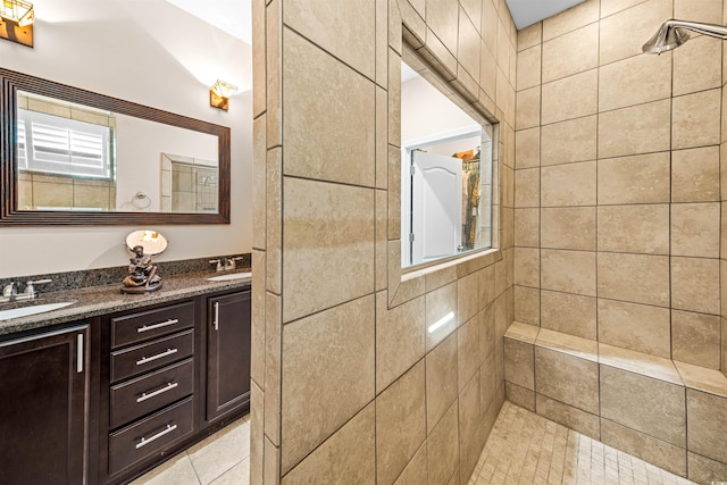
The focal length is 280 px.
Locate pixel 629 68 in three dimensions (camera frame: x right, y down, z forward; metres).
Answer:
(1.68, -1.09, 1.73)

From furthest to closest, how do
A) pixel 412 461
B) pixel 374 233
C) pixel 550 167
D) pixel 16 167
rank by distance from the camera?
pixel 550 167 → pixel 16 167 → pixel 412 461 → pixel 374 233

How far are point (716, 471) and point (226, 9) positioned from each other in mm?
3942

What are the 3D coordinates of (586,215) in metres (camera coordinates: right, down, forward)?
(1.54, -0.19, 1.89)

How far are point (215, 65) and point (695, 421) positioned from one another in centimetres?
376

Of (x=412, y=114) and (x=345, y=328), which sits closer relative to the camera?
(x=345, y=328)

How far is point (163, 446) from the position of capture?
150cm

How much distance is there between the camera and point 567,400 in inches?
70.2

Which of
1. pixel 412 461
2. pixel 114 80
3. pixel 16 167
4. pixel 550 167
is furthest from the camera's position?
pixel 550 167

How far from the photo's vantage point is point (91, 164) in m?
1.62

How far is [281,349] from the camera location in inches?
21.6

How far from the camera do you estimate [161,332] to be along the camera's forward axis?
1.48 metres

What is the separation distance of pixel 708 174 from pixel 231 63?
3.29m

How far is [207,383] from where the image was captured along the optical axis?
168 centimetres

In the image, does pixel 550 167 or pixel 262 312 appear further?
pixel 550 167

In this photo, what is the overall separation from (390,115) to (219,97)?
1956mm

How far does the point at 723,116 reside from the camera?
58.1 inches

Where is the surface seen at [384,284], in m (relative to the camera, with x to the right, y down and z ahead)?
(0.06, 0.13, 0.82)

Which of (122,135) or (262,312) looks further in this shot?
(122,135)

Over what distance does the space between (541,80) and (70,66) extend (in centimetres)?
303

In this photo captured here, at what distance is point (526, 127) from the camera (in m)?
2.12

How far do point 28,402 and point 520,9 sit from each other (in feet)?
11.3

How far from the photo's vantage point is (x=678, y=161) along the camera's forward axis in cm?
159
